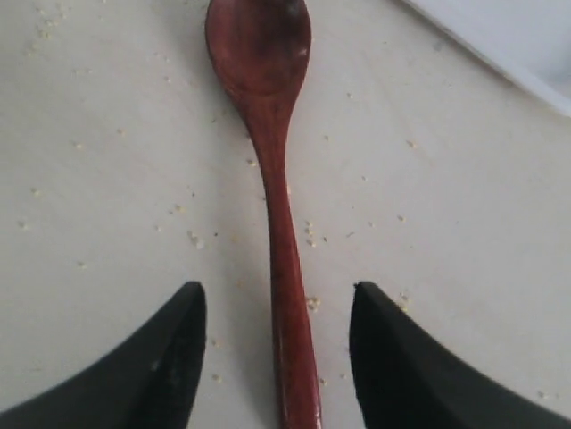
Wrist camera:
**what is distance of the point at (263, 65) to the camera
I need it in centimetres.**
about 16.9 cm

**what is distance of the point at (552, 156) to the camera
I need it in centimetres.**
about 19.5 cm

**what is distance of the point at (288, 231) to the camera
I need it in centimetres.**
about 16.6 cm

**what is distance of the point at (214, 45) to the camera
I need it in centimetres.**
about 16.8 cm

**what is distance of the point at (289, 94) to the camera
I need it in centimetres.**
about 17.0 cm

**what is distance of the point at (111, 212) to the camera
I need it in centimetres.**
about 16.3 cm

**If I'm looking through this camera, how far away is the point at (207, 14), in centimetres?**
about 16.9 cm

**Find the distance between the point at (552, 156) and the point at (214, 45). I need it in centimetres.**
about 15.2 cm

